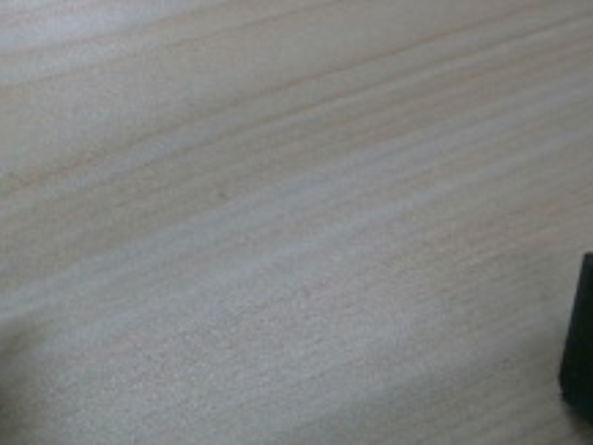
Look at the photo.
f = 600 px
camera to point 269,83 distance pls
It's about 0.160 meters away.
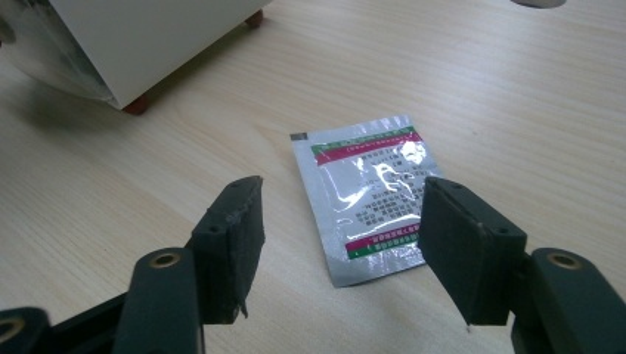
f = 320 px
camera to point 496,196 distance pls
It's about 0.158 meters away.
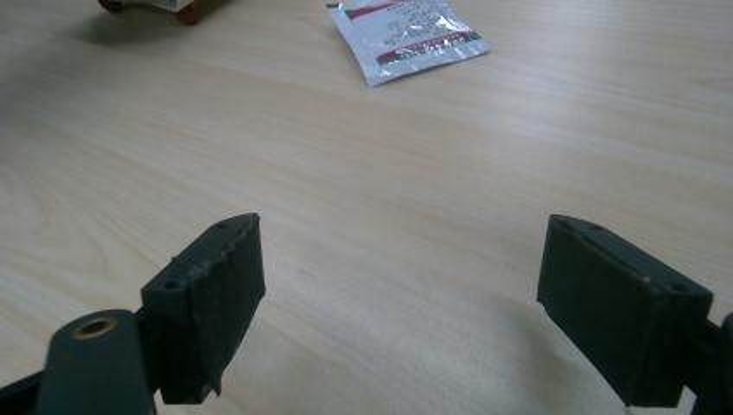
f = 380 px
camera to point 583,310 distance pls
It's about 0.078 meters away.
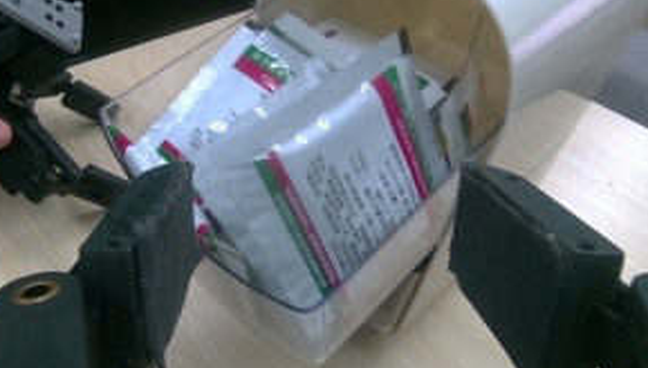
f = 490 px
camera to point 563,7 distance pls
It's about 0.179 meters away.
